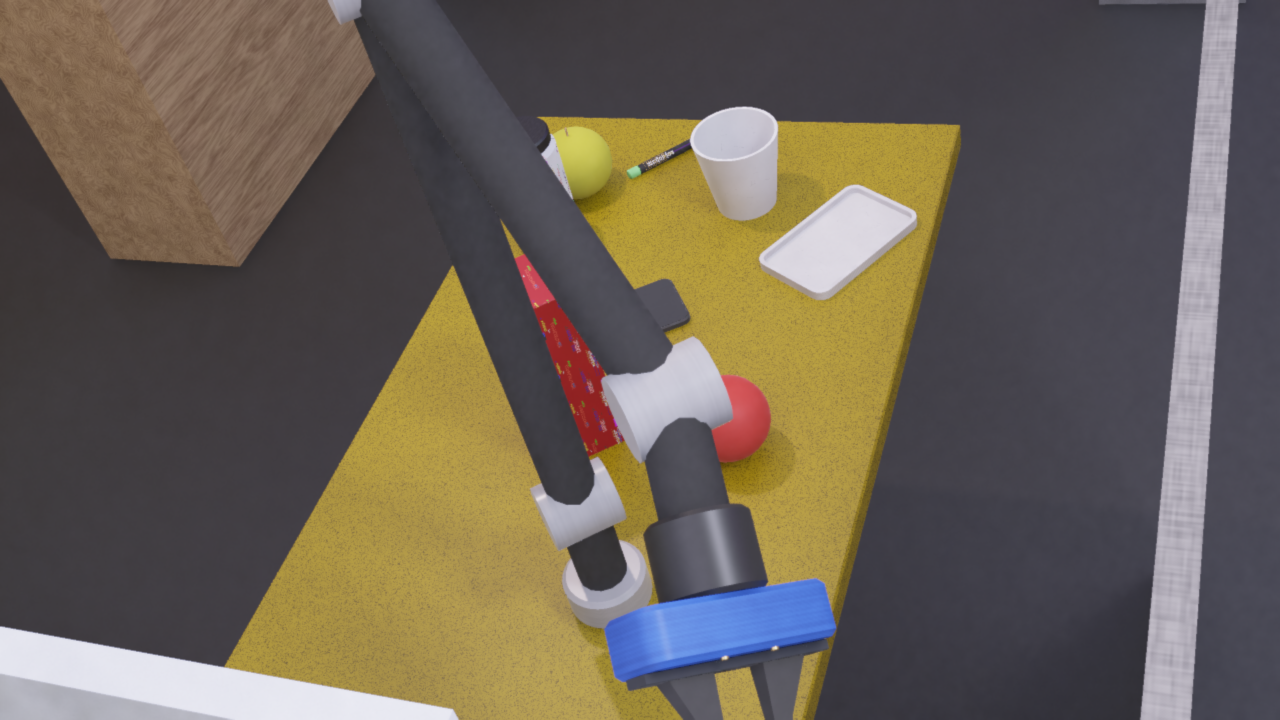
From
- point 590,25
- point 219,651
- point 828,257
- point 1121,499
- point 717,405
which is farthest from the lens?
point 590,25

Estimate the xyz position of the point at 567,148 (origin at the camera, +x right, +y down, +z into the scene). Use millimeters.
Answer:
(-78, -227, 1554)

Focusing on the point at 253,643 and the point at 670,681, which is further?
the point at 253,643

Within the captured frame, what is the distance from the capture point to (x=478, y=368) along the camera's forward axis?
144.3 centimetres

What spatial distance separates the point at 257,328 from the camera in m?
2.78

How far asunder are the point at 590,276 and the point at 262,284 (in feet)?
7.16

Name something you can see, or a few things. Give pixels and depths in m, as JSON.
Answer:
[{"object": "tray", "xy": [838, 242], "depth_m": 1.461}]

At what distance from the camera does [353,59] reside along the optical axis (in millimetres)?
3257

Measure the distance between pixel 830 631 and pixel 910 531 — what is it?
4.464ft

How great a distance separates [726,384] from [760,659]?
1.598 feet

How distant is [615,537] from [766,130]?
539 millimetres

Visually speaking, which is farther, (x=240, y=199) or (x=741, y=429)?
(x=240, y=199)

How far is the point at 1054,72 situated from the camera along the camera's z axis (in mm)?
2834

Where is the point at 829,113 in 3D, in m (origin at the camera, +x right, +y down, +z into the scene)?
(0.378, -0.492, 2.890)

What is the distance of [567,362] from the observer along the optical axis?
1.25m

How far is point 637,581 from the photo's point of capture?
117.3 cm

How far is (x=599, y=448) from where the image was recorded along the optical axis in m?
1.33

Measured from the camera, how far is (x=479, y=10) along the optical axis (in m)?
3.46
